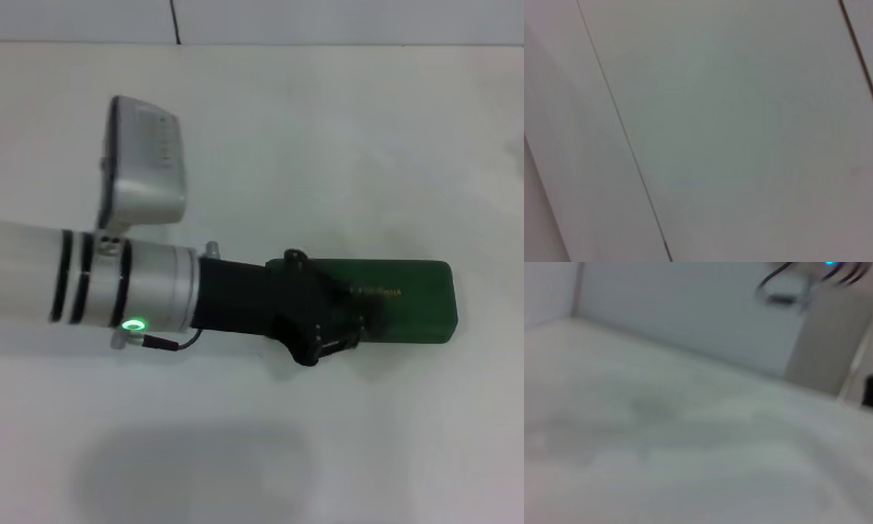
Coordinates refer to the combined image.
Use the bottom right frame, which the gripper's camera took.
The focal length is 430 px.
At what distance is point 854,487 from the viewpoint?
0.469 m

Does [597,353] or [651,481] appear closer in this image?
[651,481]

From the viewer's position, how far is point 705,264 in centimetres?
70.0

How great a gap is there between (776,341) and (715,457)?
33.8 centimetres

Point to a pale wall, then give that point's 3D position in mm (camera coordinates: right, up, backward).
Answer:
(680, 308), at (-30, 143, -729)

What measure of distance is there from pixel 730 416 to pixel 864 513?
0.217 m

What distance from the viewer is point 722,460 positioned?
46.2cm

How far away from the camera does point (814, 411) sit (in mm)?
676

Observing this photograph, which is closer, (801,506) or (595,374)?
(801,506)

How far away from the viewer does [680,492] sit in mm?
386

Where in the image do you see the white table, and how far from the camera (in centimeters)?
[644,449], 44.4 centimeters

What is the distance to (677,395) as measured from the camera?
0.611 metres

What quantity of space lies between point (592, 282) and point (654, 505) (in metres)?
0.493

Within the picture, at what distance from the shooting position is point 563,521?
0.316 metres

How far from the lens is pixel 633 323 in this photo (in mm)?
754

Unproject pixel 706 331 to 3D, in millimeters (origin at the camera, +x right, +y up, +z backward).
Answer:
(14, 104, -735)

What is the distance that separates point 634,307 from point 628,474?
0.417m

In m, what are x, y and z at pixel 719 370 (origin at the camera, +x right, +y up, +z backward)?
(0.037, 0.040, -0.762)

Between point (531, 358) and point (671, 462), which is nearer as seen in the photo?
point (671, 462)
